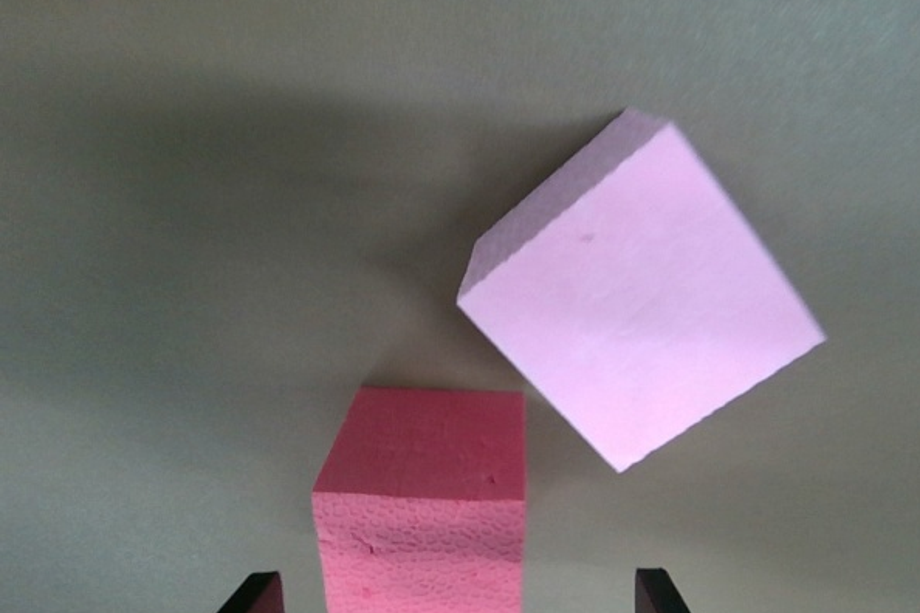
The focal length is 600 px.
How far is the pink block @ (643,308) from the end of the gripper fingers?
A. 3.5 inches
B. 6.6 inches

A.

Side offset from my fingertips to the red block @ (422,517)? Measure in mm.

Left: 10 millimetres

